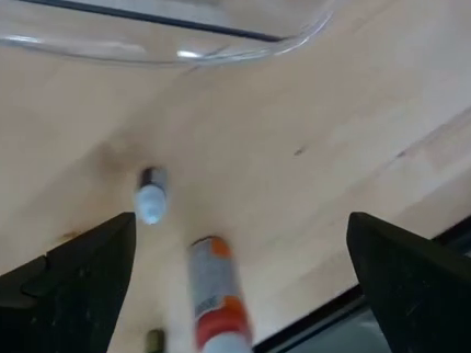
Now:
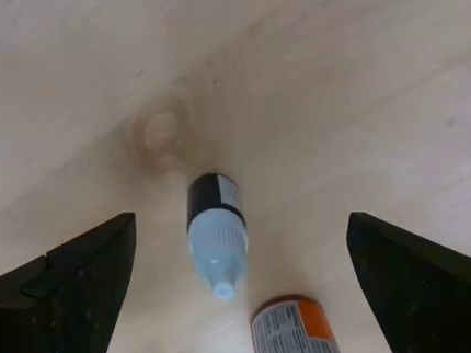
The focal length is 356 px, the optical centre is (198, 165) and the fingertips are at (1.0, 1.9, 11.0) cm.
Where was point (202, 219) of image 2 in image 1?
[142, 189]
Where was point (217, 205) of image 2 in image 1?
[150, 183]
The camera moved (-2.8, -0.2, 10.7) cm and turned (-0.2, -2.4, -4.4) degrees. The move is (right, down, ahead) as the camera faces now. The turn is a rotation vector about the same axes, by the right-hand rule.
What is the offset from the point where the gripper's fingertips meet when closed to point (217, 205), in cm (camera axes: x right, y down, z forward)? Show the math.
Match in image 1: (150, 183)
Lens distortion: small
With the camera's turn undone = (150, 183) rotated by (0.2, 2.4, 4.4) degrees = (164, 179)
Shift in x = 164 - 217 = -53 px
Pixels from centre = 164 - 198 = -34 px
Depth = (focal length * move right - pixels from centre * move ahead) / shift = (356 * (-2.8) - (-34) * 10.7) / (-53) = (-996.8 - (-363.8)) / (-53) = -633 / (-53) = 11.9 cm
Right of the camera = (x - centre x) * depth / focal length = (217 - 198) * 11.9 / 356 = 0.6 cm
Down from the camera = (y - centre y) * depth / focal length = (205 - 165) * 11.9 / 356 = 1.3 cm
From the fingertips = (right, down, depth) - fingertips = (0.6, 1.3, 11.9) - (1.0, 1.9, 11.0) = (-0.4, -0.6, 0.9) cm
Between the fingers? maybe
